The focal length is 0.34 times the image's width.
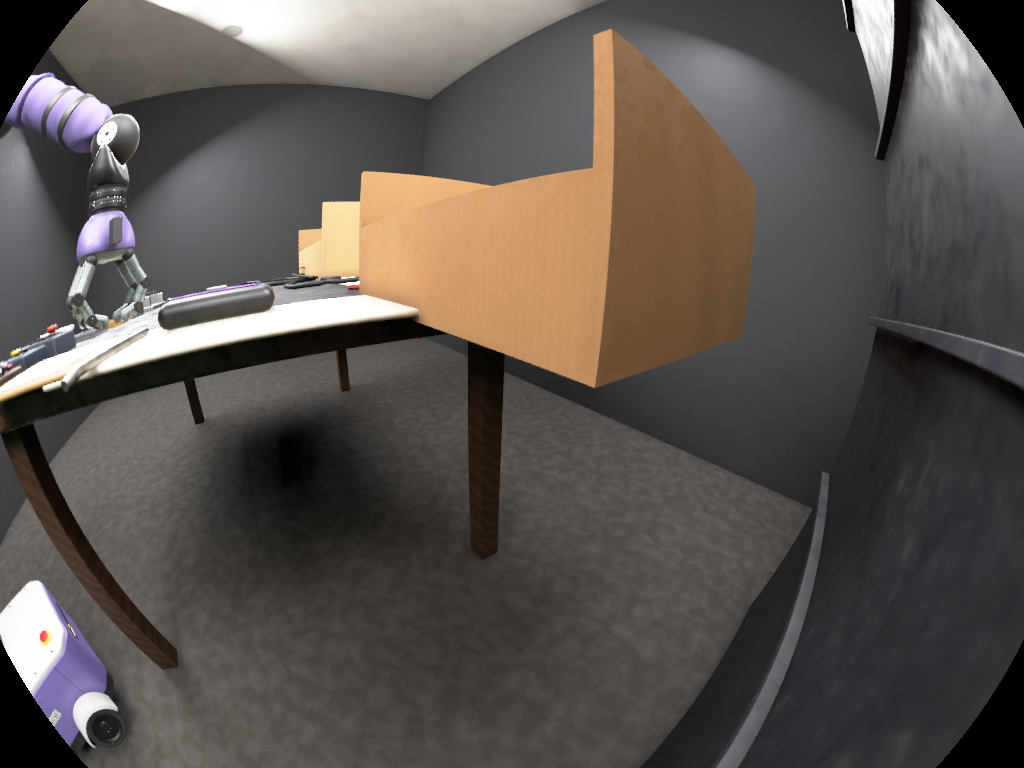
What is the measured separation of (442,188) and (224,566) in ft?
4.065

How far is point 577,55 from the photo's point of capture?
4.530ft

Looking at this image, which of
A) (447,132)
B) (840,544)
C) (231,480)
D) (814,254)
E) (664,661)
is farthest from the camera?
(447,132)

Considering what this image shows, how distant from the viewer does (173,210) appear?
1576 mm

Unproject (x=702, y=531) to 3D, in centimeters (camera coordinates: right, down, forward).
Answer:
(66.5, 51.5, 100.2)

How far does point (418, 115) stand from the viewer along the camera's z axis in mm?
2670

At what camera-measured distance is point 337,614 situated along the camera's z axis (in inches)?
26.05

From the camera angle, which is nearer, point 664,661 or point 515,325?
point 515,325

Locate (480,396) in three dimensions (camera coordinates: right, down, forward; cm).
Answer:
(-6.7, 2.7, 73.2)

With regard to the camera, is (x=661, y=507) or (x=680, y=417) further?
(x=680, y=417)

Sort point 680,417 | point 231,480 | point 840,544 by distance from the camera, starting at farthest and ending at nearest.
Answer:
point 680,417 > point 231,480 > point 840,544

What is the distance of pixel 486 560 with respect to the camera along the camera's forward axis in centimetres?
91.0

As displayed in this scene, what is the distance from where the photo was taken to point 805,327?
98.7 cm

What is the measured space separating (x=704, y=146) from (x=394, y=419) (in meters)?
1.723

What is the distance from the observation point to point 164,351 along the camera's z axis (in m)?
0.249

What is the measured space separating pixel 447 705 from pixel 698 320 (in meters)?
0.831

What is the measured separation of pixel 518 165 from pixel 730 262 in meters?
2.054

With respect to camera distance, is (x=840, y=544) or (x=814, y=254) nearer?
(x=840, y=544)

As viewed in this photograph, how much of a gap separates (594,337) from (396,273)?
38.1 cm

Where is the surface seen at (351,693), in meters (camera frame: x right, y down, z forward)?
(-0.344, 0.663, 0.468)

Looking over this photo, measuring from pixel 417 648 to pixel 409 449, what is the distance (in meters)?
0.935

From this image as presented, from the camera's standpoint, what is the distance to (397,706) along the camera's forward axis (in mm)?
464

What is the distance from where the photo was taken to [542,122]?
5.698 feet
